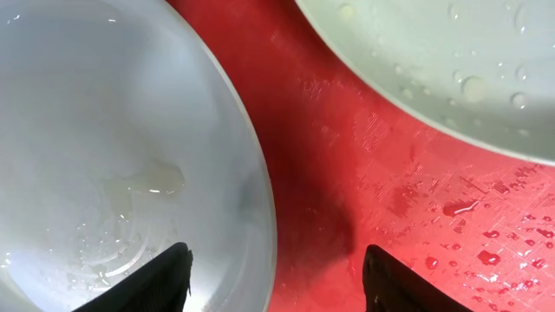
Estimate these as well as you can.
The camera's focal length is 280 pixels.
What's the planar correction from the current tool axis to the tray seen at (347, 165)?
The gripper should go 2.6 centimetres right and 2.6 centimetres up.
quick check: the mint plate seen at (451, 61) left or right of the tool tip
The answer is right.
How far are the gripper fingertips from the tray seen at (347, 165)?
Looks like 4.1 centimetres.
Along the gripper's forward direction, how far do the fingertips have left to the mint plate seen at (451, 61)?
The mint plate seen at (451, 61): 1.7 centimetres.
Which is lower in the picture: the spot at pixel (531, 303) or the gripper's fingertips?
The spot at pixel (531, 303) is lower in the picture.
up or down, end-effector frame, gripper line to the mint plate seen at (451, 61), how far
About 6.2 centimetres up.
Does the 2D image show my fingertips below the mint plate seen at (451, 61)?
Yes.
